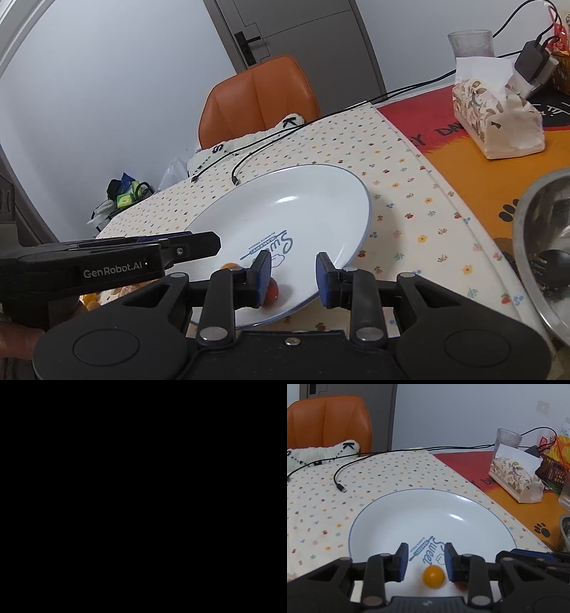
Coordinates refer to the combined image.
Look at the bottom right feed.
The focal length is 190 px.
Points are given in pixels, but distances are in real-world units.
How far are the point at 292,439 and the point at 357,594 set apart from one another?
0.775m

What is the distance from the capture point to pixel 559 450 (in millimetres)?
552

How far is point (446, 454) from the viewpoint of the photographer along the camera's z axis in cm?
57.0

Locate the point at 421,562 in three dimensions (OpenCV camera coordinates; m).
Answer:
(-0.009, 0.079, 0.220)

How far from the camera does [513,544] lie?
219 mm

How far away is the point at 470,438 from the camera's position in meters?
1.012

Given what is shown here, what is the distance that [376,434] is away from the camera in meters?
1.677

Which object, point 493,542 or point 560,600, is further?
point 493,542

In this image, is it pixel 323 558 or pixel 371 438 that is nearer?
pixel 323 558

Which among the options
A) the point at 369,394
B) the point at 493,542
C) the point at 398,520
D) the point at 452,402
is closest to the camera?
the point at 493,542

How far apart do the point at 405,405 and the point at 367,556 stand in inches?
61.29

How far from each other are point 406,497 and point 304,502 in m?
0.193

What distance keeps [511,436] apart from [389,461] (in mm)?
340

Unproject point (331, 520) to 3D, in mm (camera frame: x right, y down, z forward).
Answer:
(-151, 34, 261)

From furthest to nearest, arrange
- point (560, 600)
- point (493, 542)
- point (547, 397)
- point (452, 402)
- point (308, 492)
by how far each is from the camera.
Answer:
point (452, 402) → point (547, 397) → point (308, 492) → point (493, 542) → point (560, 600)

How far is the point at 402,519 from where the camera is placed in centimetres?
27.0

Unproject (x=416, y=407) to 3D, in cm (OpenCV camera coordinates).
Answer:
(-9.5, -72.5, 135.0)

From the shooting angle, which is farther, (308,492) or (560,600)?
(308,492)

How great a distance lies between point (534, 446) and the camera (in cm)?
51.5

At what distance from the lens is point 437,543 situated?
0.819 ft

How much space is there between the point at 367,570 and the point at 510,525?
287 millimetres

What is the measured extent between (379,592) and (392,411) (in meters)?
1.832

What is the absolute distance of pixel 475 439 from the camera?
0.984 meters
